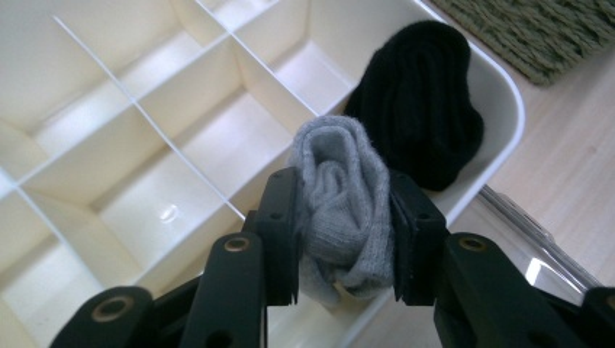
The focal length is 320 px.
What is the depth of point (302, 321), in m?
0.16
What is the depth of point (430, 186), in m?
0.13
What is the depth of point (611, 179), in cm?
20.5
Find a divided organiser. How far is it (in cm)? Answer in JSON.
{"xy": [163, 92], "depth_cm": 15.1}
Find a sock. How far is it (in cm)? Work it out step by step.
Position in the image: (408, 102)
Edge pixels: (369, 65), (481, 134)
Apparent size = sqrt((481 - 369)**2 + (134 - 65)**2) = 132 px
Actual size ~ 5.4 cm
Depth = focal length * actual size / apparent size = 320 * 5.4 / 132 = 13.1 cm
